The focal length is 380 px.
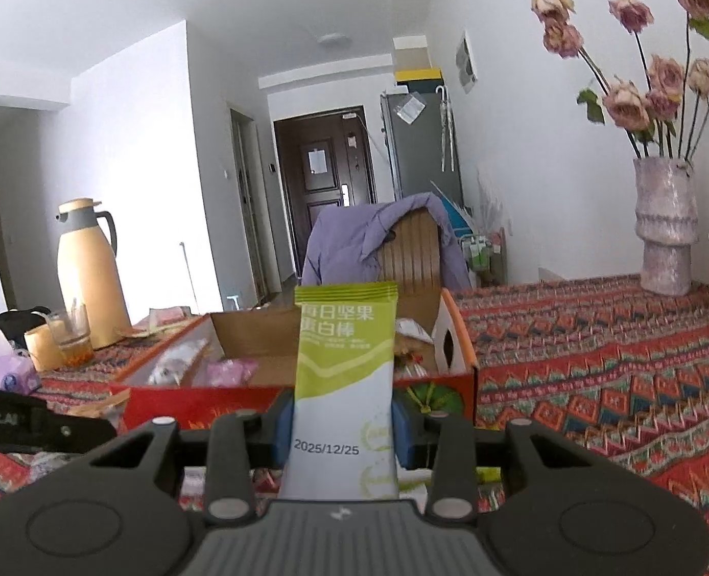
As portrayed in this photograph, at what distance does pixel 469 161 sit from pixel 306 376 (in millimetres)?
2725

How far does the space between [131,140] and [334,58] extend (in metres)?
2.586

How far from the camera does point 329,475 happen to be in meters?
0.108

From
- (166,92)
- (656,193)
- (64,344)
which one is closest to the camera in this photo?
(656,193)

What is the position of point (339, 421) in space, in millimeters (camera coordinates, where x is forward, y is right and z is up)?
(123, -5, -45)

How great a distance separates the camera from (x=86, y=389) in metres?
0.451

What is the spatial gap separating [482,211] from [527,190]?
895mm

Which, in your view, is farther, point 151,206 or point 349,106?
point 349,106

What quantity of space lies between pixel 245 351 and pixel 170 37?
3.164 m

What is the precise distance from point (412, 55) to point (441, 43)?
86.9 centimetres

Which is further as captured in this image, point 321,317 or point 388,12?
point 388,12

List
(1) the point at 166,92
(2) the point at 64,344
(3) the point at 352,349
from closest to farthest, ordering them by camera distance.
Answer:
(3) the point at 352,349
(2) the point at 64,344
(1) the point at 166,92

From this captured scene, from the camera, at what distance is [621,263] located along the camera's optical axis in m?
0.863

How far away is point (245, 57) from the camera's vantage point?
3.472m

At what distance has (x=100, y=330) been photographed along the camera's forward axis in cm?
64.3

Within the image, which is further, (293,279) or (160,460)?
(293,279)

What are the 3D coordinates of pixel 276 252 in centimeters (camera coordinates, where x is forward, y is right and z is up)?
(442.2, -91.6, 41.9)

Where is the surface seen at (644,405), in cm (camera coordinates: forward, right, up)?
(25.8, 26.5, -10.1)

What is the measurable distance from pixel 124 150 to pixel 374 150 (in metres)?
2.994

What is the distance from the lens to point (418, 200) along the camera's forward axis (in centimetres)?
121.6

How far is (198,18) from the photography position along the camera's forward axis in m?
2.375

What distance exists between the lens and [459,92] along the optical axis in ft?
7.917

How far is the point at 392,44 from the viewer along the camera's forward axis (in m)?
3.611
